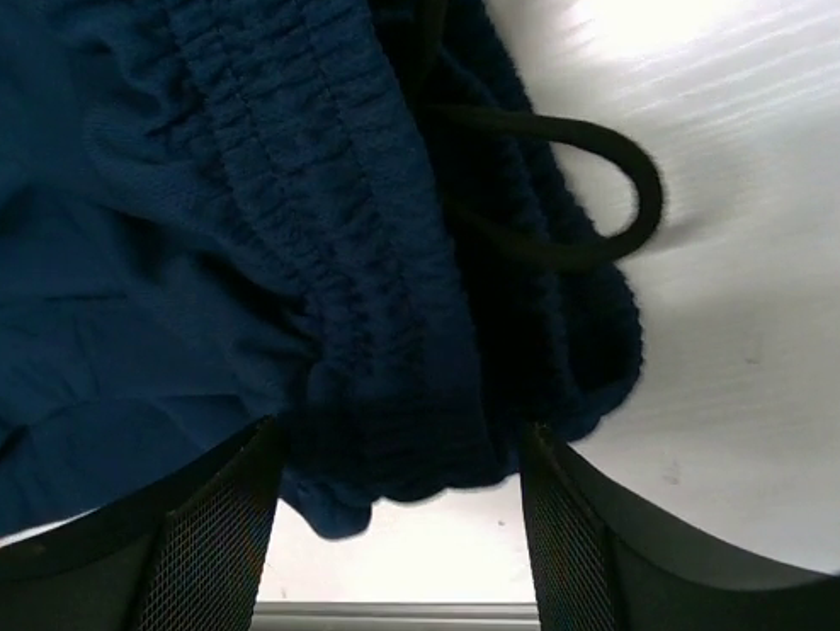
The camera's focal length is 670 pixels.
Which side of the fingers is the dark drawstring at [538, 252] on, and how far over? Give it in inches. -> Right by 1.2 in.
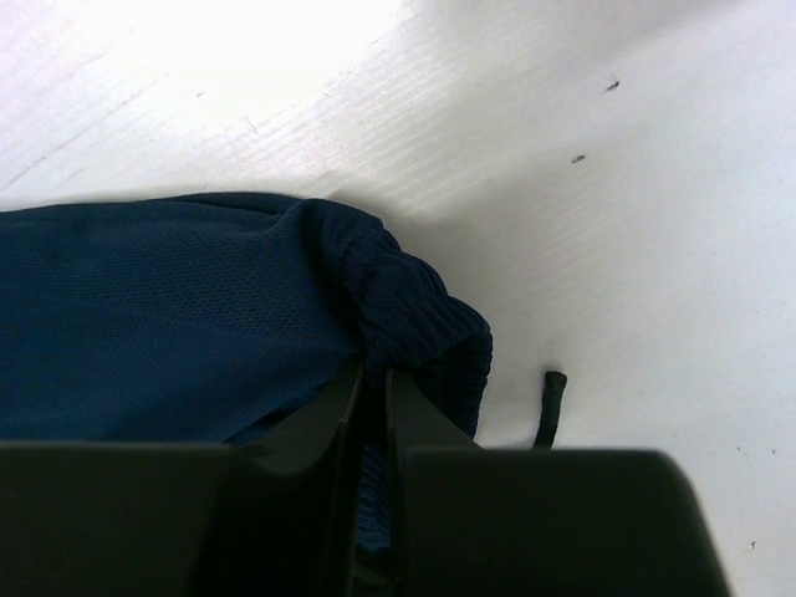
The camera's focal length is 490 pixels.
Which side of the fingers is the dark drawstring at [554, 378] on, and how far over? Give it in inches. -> Right by 2.6 in.
